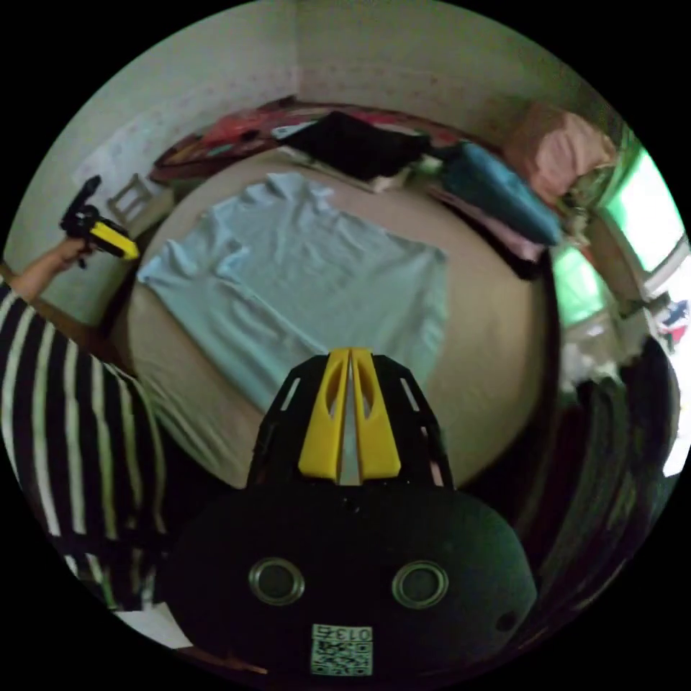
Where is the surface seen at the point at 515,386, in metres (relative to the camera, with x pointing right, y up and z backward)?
(0.254, -0.052, -0.244)

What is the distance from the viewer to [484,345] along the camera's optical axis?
0.260 m

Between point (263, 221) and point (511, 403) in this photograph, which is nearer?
point (511, 403)

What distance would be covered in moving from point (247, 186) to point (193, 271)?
0.285m

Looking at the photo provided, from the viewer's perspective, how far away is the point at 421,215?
340 millimetres

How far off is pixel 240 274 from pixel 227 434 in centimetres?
23.9

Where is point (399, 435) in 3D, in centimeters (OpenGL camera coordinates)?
(1.9, -3.0, -6.9)

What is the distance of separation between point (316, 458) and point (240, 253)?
358 mm

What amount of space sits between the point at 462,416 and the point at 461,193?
16.18 inches

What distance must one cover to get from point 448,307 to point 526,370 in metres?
0.171

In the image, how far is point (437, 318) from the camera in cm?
27.0

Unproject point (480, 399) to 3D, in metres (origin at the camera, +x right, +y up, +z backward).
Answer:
(0.180, -0.063, -0.238)

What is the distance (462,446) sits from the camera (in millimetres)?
220

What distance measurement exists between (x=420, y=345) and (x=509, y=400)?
16.5cm

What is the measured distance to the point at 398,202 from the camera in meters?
0.350

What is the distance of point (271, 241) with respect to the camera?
0.306m

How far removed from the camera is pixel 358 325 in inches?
10.35

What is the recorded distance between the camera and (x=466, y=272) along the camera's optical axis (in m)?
0.300

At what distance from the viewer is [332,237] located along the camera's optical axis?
0.310 metres

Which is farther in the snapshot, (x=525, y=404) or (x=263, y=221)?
(x=263, y=221)

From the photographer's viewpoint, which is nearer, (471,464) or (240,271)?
(471,464)
